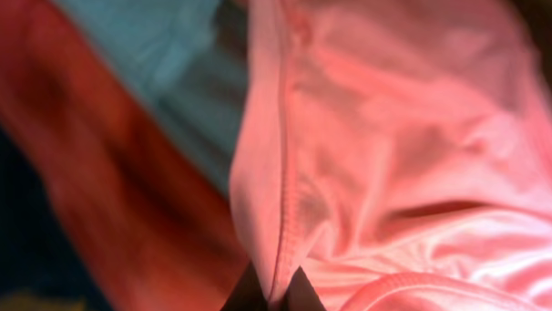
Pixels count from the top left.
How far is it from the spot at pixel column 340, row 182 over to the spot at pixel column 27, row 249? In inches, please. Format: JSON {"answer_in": 8.0}
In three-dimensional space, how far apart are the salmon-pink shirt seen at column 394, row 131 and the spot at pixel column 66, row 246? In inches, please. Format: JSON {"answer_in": 8.8}
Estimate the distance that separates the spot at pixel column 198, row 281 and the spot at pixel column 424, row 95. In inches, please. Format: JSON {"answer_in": 7.5}
